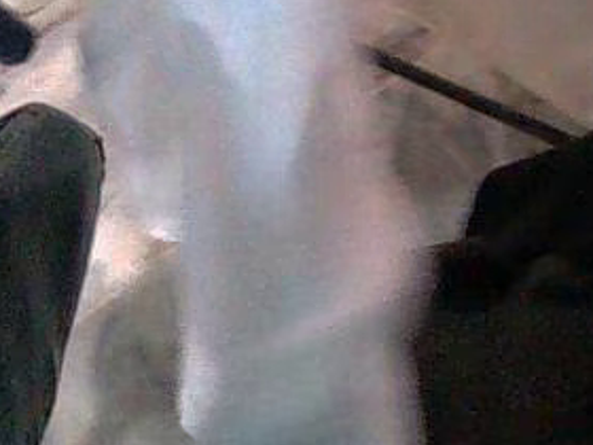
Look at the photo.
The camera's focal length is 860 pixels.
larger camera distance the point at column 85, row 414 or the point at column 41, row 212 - The point at column 85, row 414
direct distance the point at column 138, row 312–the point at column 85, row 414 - 0.095 metres
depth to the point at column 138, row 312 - 0.787 metres
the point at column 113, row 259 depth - 0.799 metres
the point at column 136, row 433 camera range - 0.752 metres
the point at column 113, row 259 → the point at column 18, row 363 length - 0.735 metres
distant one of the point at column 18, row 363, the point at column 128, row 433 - The point at column 128, row 433
